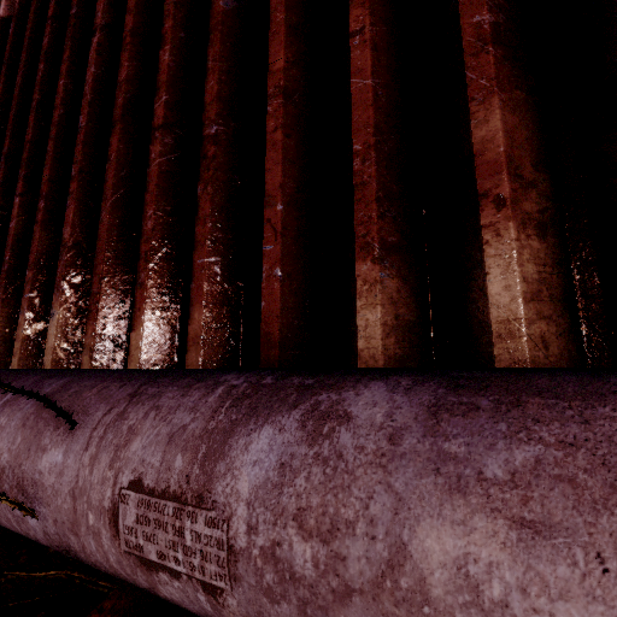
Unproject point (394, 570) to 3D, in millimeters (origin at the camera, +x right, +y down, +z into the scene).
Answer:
(147, 437, 681)

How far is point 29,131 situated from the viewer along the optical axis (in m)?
3.69

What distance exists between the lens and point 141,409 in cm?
122

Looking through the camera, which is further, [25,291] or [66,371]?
[25,291]

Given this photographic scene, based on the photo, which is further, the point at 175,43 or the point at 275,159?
the point at 175,43

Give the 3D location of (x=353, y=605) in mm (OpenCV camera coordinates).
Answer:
(81, 517, 716)

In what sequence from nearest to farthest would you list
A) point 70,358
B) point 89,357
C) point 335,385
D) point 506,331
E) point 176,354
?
point 335,385, point 506,331, point 176,354, point 89,357, point 70,358

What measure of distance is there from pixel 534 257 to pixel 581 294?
0.20m

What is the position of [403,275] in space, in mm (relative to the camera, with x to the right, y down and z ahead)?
(390, -140, 1562)

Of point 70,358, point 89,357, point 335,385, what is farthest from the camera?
point 70,358

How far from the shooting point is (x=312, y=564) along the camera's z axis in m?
0.76

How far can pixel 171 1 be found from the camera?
2.67 meters

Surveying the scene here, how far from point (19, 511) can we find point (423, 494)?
142 centimetres

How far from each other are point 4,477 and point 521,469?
1.66 meters

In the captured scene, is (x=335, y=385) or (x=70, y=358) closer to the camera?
(x=335, y=385)

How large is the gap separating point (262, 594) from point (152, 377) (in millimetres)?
798

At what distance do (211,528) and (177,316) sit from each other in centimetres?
163

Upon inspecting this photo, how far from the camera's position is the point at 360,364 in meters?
1.54

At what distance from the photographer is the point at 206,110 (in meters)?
2.28

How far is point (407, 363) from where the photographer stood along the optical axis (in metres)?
1.51

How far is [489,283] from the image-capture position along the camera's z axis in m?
1.32

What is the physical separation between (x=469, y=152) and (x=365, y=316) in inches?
29.4

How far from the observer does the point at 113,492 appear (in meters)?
1.10
